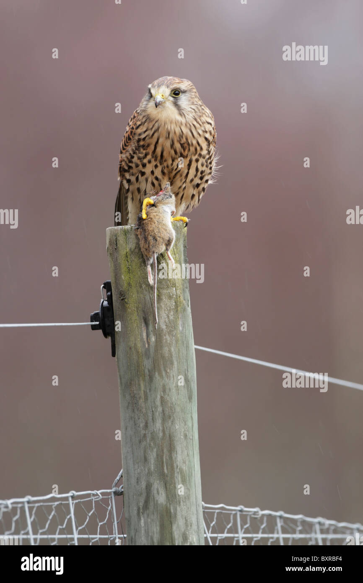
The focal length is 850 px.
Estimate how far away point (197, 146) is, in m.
1.368
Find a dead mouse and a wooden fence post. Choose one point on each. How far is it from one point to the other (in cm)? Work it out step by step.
Dead mouse: pixel (156, 231), depth ≈ 94.5 cm
Wooden fence post: pixel (155, 396), depth ≈ 92.6 cm
Gap across the image ≈ 18.0 cm
Depth gap = 94.5 − 92.6 = 1.9 cm
Distance = √(gap across the image² + depth gap²) = √(18.0² + 1.9²) = 18.1 cm
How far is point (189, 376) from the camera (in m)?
0.942
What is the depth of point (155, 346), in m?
0.930
